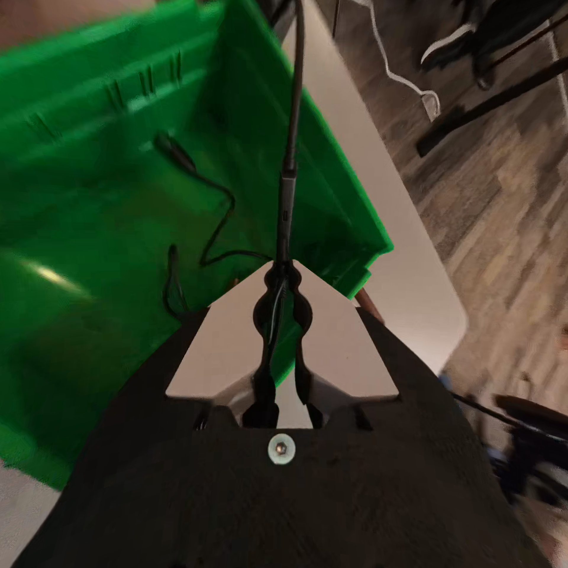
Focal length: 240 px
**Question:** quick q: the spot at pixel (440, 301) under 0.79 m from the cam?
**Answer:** yes

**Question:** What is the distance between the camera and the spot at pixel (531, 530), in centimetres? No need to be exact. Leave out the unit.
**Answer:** 101

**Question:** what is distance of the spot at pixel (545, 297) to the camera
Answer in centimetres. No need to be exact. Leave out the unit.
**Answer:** 223

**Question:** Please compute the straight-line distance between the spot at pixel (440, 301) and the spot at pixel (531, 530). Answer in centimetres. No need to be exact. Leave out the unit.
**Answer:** 142

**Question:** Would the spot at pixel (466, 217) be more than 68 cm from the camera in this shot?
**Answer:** yes

